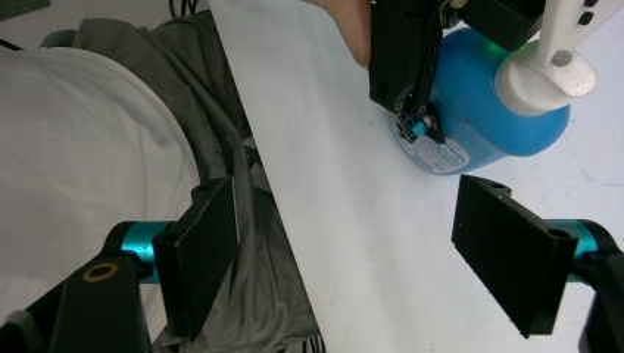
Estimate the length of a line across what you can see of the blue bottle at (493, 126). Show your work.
True size: about 6.5 cm
Opposite edges: (433, 89), (535, 153)
Size in the image = sqrt((535 - 433)^2 + (153 - 89)^2) = 120 px
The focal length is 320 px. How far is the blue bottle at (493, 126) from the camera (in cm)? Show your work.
Distance = focal length * true size / size in the image = 320 * 6.5 / 120 = 17.3 cm
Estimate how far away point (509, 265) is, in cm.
8.0
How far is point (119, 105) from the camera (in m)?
0.28
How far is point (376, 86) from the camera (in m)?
0.19
